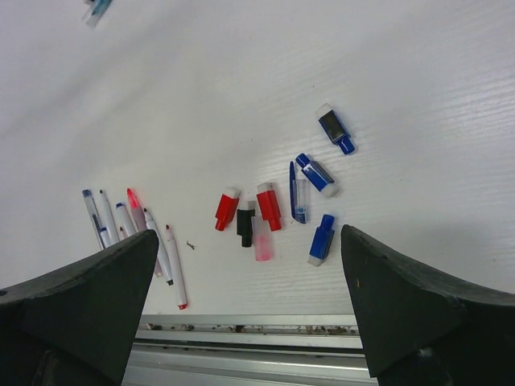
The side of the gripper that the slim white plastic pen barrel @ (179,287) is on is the left.
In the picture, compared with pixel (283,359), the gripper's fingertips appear higher.
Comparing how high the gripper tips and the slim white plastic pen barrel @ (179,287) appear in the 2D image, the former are higher.
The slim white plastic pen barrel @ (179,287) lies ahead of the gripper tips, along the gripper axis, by 2.2 inches.
